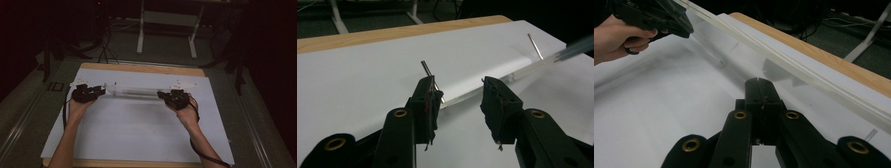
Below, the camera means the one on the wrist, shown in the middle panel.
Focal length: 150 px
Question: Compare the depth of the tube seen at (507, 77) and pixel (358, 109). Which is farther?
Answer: Looks like the tube seen at (507, 77).

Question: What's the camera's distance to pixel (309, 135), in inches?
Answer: 6 in from the camera.

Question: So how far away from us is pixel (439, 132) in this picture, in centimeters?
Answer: It's about 19 cm away.

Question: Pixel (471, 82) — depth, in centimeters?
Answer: About 27 cm.

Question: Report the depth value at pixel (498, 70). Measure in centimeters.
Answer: The camera is 31 cm from pixel (498, 70).

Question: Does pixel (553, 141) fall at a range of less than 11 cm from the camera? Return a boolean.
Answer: true

